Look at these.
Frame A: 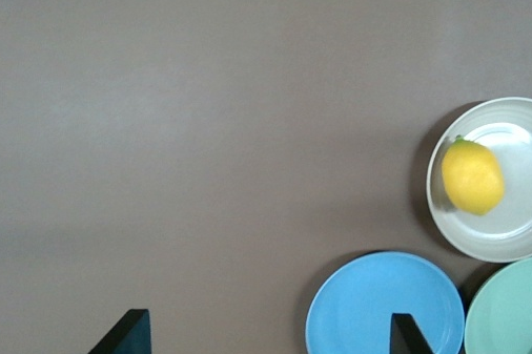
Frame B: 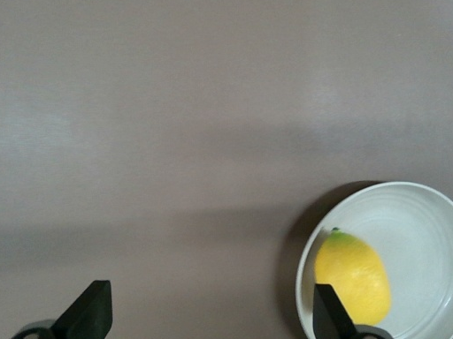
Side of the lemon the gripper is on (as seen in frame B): left
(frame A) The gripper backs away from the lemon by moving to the left.
